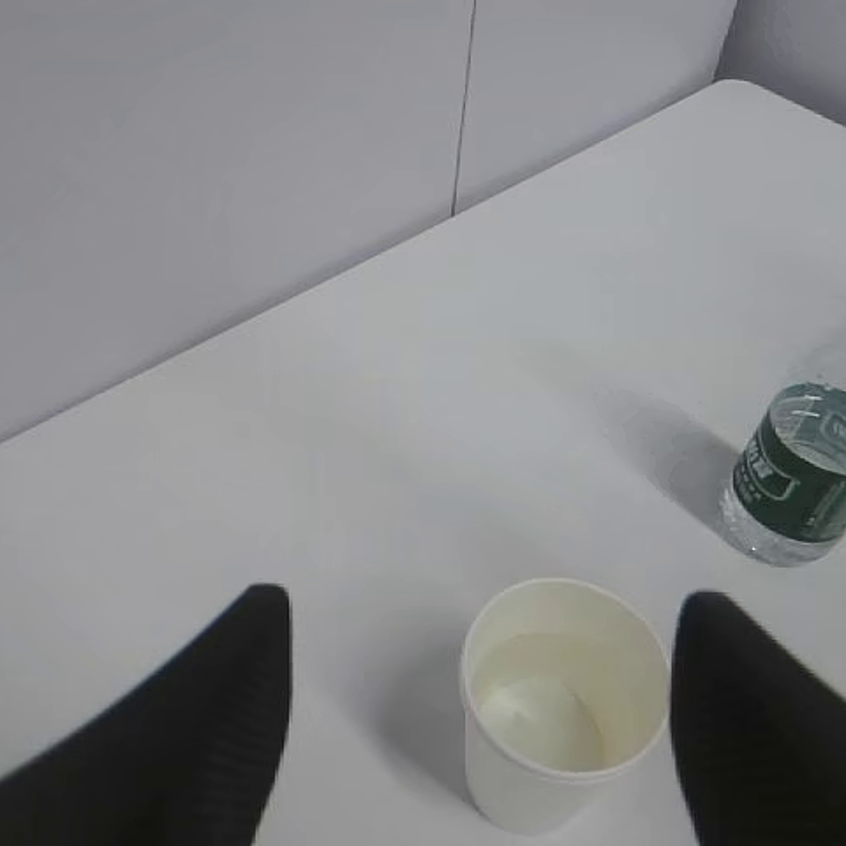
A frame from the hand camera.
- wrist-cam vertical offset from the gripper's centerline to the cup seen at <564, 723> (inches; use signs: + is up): -8
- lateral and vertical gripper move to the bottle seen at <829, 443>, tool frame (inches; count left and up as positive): [-6, -4]
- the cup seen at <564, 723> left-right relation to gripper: right
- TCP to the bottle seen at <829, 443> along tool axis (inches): 11
